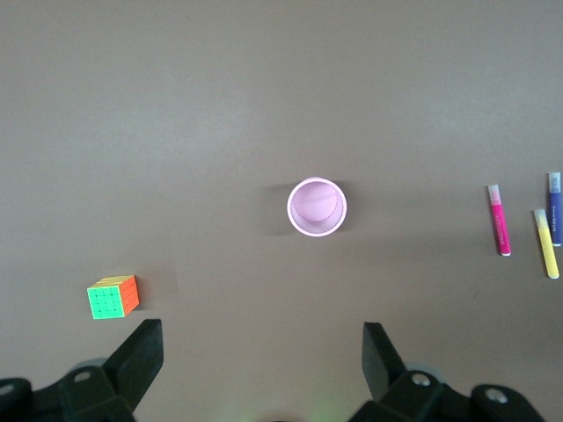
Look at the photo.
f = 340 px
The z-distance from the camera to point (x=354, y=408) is 26.7in.
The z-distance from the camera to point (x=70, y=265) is 25.9in.
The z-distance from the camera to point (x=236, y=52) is 22.9in.
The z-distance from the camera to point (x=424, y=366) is 25.8in.
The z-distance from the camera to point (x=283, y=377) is 26.6in.
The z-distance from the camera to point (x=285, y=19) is 22.5in.
